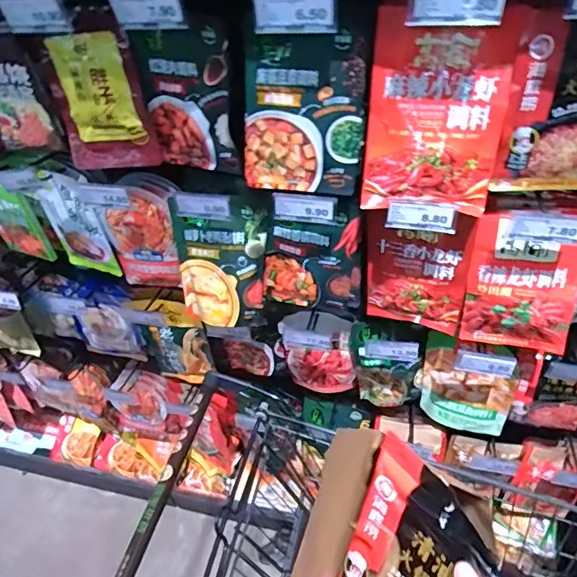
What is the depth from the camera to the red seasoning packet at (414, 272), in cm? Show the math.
Edges: (456, 213), (455, 333)
Physical size across the view ~ 21.5 cm
Apparent size = sqrt((456 - 455)**2 + (333 - 213)**2) = 120 px
Focal length ~ 450 px
Distance from the camera = focal length * physical size / apparent size = 450 * 21.5 / 120 = 80.6 cm
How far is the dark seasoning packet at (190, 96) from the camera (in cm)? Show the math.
Edges: (193, 18), (223, 172)
Physical size across the view ~ 24.3 cm
Apparent size = sqrt((223 - 193)**2 + (172 - 18)**2) = 157 px
Distance from the camera = focal length * physical size / apparent size = 450 * 24.3 / 157 = 69.6 cm
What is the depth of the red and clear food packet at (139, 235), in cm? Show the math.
Edges: (139, 171), (139, 285)
Physical size across the view ~ 22.7 cm
Apparent size = 285 - 171 = 114 px
Distance from the camera = focal length * physical size / apparent size = 450 * 22.7 / 114 = 89.6 cm
